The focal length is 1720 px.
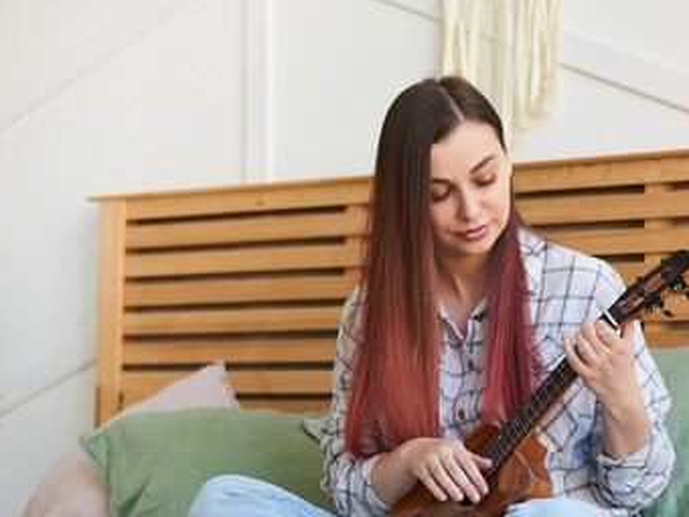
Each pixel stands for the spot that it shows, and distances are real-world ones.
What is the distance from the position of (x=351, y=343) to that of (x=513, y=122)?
909 millimetres

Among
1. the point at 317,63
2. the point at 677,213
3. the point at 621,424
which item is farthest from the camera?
the point at 317,63

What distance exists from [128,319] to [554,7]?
3.98ft

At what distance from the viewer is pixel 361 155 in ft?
12.1

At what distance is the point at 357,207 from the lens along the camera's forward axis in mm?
3573

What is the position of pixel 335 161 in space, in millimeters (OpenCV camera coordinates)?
(-19, -209, 3729)

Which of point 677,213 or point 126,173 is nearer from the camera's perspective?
point 677,213

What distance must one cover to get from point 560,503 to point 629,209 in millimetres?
1175

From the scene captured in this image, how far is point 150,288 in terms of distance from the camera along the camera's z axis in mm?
3900

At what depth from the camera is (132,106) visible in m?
4.07

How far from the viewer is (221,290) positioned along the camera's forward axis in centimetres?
378

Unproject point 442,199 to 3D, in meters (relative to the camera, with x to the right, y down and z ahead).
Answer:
(0.15, -0.09, 2.56)

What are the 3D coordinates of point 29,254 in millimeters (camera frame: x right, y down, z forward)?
(-763, -9, 4220)

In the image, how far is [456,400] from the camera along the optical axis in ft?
8.38

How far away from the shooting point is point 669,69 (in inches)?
128

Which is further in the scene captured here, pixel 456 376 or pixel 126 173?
pixel 126 173

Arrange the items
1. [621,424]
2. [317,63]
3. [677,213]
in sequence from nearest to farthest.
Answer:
[621,424], [677,213], [317,63]

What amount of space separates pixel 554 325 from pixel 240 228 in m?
1.35

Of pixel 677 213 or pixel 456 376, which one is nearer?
pixel 456 376

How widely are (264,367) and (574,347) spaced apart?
1522mm

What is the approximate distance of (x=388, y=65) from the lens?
365 centimetres

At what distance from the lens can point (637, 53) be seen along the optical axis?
331 cm

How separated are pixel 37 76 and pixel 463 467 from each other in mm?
2239
